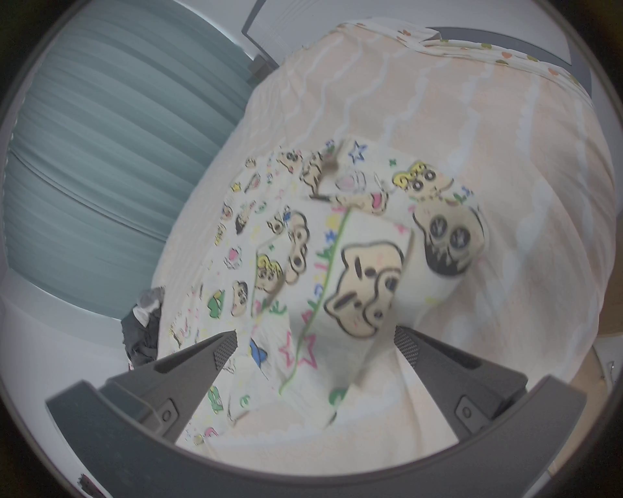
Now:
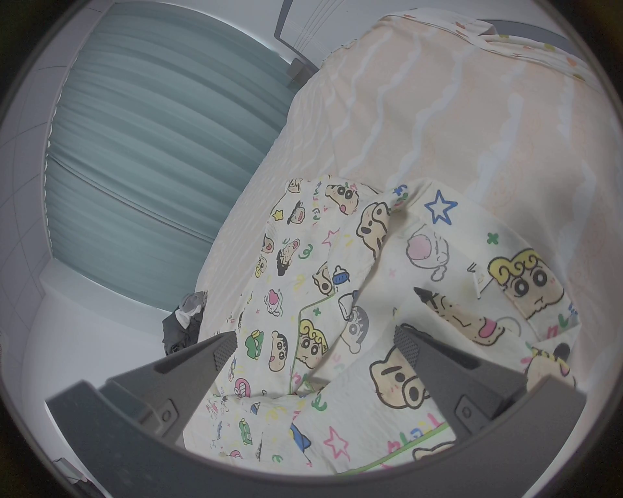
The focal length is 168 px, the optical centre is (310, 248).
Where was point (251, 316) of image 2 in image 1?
[212, 279]
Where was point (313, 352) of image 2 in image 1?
[270, 278]
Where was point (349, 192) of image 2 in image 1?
[296, 156]
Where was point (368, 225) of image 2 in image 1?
[307, 169]
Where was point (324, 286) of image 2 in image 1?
[276, 227]
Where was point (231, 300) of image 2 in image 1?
[190, 279]
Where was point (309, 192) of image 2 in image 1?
[264, 162]
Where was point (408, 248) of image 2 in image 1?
[337, 182]
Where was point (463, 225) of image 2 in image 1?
[372, 158]
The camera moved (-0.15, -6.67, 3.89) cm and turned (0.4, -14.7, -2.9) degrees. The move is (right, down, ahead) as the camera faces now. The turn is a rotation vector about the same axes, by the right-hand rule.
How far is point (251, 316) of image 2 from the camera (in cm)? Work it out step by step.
In image 1: (212, 279)
Lens distortion: too large to triangulate
Depth by eye ~ 26.9 cm
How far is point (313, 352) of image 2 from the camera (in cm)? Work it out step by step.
In image 1: (270, 278)
Lens distortion: too large to triangulate
Depth by eye ~ 14.5 cm
